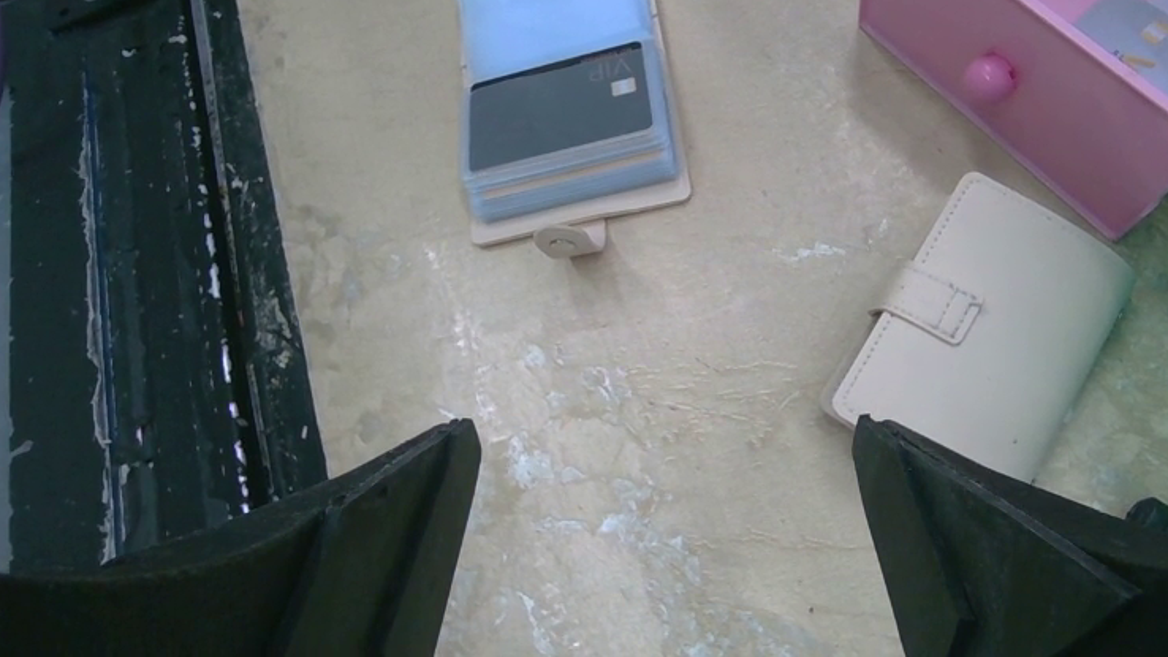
The card holder at (996, 312) remains still. In the picture, must the dark grey credit card at (567, 103) travel down or up to get to it? -> Down
To get to the dark grey credit card at (567, 103) in this view, which way must the card holder at (996, 312) slide, left or right? -> Left
Which horizontal direction does the dark grey credit card at (567, 103) take toward the thin card at (1130, 27) in this image, right or left? -> Right
relative to the thin card at (1130, 27), is the card holder at (996, 312) down or up in the photo -> Down
